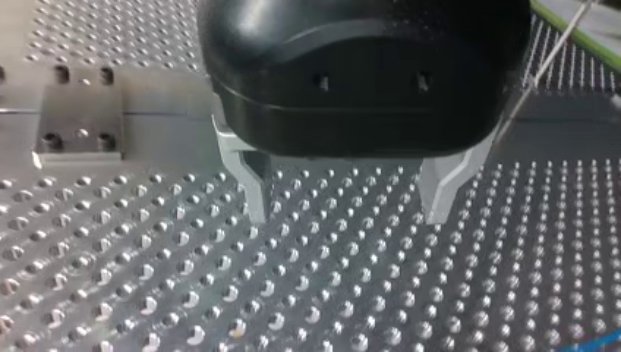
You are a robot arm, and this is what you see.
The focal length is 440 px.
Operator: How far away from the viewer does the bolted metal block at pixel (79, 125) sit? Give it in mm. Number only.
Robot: 293
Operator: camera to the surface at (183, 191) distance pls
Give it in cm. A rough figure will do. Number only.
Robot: 28
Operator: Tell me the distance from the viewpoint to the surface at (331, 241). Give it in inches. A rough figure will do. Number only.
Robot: 11
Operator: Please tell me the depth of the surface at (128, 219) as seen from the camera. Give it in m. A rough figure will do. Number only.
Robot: 0.25
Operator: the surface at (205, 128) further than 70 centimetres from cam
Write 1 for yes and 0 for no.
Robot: 0
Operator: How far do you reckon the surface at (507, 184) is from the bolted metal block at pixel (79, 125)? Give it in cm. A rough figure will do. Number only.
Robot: 33
